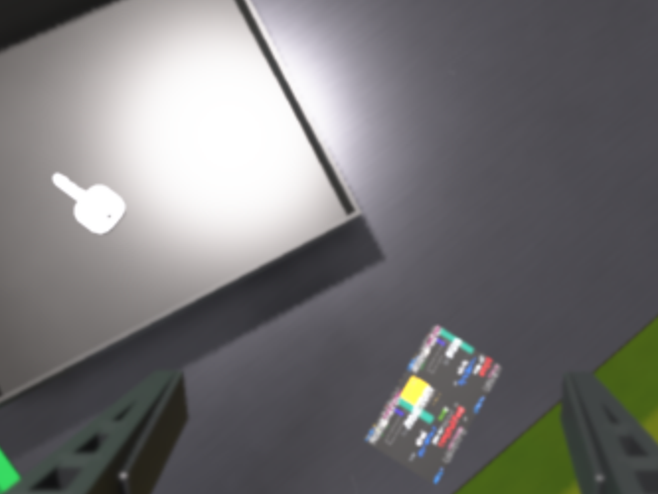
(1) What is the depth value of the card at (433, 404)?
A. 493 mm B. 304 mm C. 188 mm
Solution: A
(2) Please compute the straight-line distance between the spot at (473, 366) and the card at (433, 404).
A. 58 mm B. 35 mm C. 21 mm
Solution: B
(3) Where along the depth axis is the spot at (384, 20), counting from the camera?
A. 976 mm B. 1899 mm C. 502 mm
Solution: C
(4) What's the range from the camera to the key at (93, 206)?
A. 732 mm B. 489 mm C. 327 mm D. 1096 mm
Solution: B
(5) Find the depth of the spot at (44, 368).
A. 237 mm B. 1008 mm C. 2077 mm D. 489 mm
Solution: D
